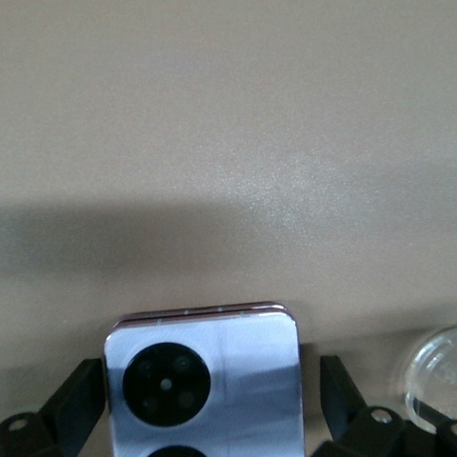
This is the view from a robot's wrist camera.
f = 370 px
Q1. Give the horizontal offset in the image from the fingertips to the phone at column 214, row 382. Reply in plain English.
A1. About 0.2 cm right, I think.

